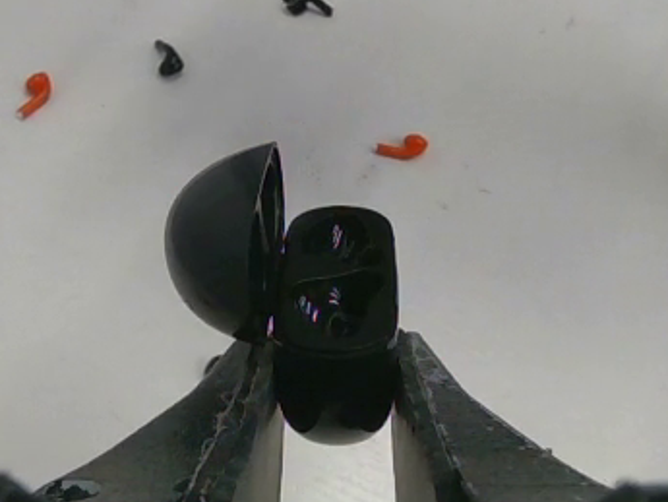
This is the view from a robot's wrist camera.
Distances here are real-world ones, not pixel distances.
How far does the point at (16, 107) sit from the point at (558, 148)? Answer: Approximately 34.1 centimetres.
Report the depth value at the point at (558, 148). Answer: It's roughly 49.1 centimetres from the lens.
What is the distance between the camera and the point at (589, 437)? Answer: Approximately 39.4 centimetres.
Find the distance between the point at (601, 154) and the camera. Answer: The point at (601, 154) sits about 49.2 centimetres away.
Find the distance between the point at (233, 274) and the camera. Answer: The point at (233, 274) sits about 11.8 centimetres away.
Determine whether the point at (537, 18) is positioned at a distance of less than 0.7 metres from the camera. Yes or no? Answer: Yes.
